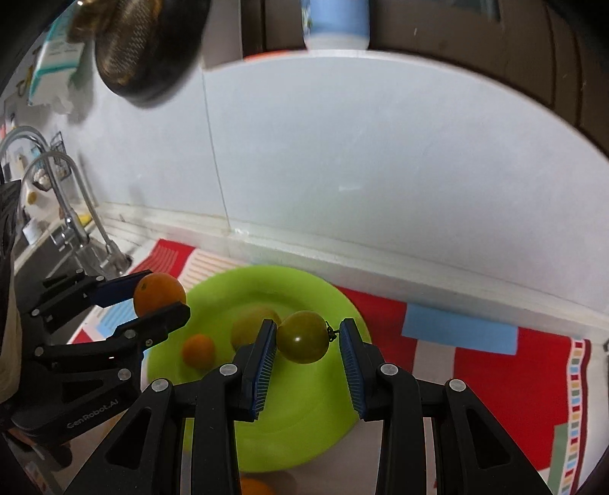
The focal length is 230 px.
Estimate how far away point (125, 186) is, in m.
0.327
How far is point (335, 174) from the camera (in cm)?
19.9
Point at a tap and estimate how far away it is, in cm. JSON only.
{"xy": [110, 263], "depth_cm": 29.8}
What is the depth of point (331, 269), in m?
0.256
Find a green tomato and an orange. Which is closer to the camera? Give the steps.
Green tomato: at (303, 339), depth ≈ 10.4 cm
Orange: at (157, 291), depth ≈ 13.2 cm
Compare the depths: 10.4 < 13.2
Closer to the camera: green tomato
